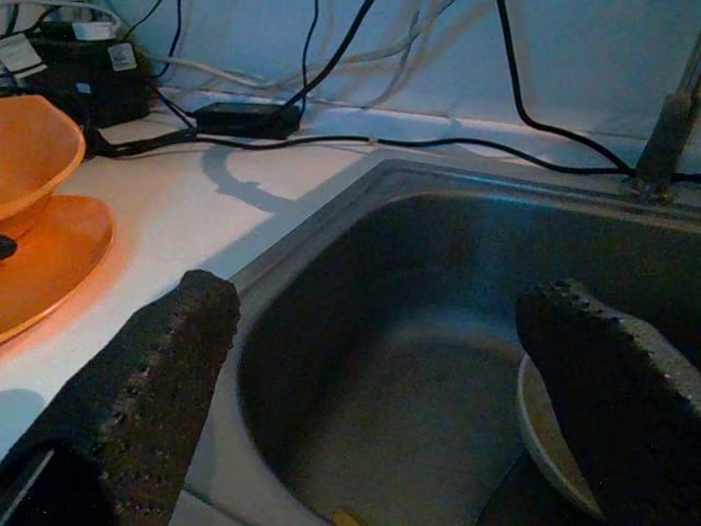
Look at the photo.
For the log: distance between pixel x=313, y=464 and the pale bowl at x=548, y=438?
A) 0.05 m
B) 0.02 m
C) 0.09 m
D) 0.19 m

D

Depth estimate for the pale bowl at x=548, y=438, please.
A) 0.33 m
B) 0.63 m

A

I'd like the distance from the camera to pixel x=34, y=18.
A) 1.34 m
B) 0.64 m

B

